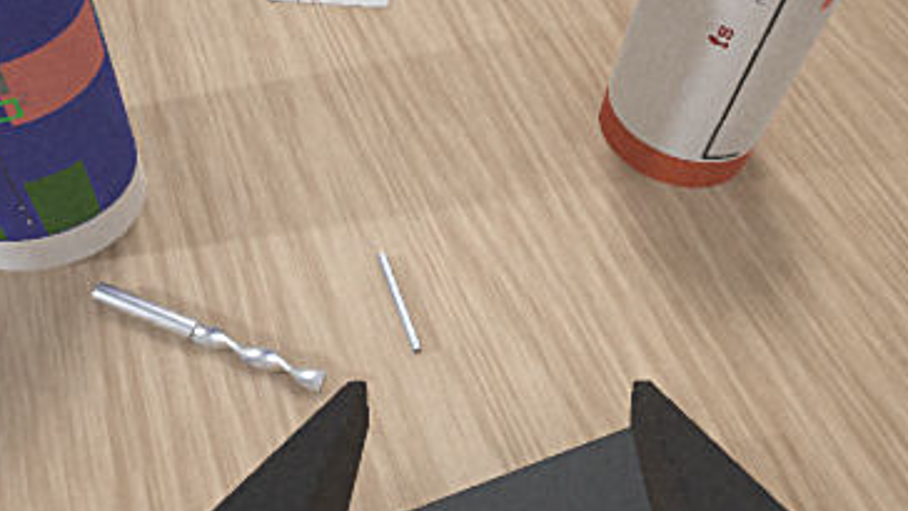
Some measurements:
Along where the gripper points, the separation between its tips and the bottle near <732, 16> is 17.4 cm.
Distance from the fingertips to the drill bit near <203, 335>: 15.7 cm.
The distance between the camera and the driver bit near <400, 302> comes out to 27.1 cm.
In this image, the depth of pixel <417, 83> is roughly 33.8 cm.
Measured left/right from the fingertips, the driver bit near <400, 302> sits 3.4 cm left.
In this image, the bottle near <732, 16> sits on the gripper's right.
